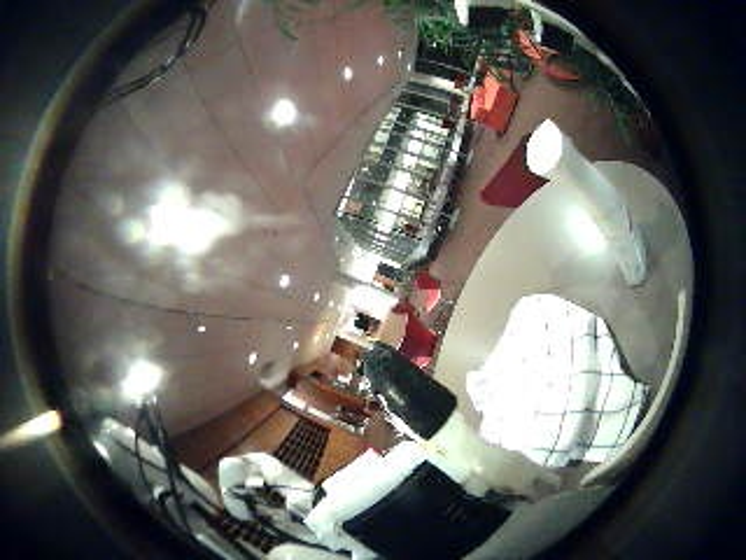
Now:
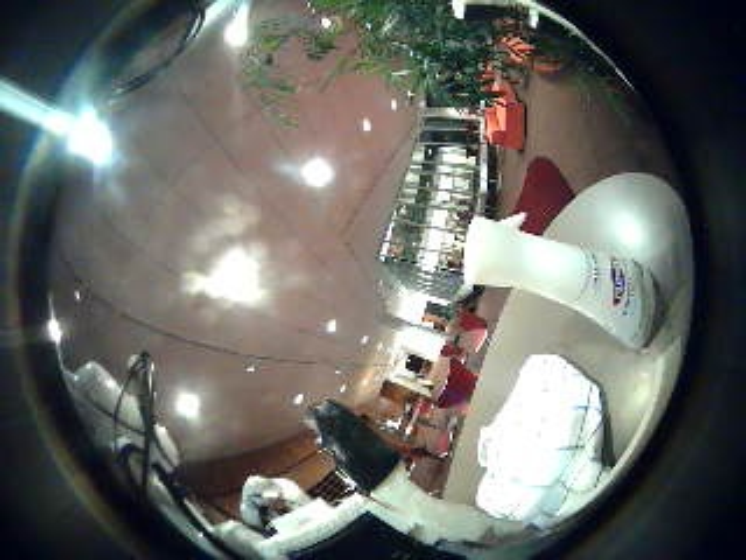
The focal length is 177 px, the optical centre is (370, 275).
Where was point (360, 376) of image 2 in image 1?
[311, 333]
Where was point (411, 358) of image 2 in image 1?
[359, 316]
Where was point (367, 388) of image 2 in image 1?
[318, 345]
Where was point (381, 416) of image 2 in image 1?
[333, 372]
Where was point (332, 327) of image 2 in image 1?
[284, 283]
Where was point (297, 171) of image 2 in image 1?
[266, 110]
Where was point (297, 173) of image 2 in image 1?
[266, 113]
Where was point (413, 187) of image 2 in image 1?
[380, 146]
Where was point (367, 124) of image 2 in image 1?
[348, 74]
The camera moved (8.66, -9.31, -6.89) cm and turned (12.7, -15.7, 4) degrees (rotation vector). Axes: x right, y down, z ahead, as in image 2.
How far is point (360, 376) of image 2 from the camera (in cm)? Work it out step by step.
Same point in image 1: (311, 333)
Lens distortion: too large to triangulate
Estimated depth ≈ 549.2 cm
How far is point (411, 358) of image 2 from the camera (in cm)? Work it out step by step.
Same point in image 1: (359, 316)
Lens distortion: small
Without the rotation = (359, 316) rotated by (-12.7, 15.7, -4) degrees = (414, 361)
Parallax in x = 414 - 411 = 3 px, too small to triangulate
Estimated depth ≈ 616.6 cm
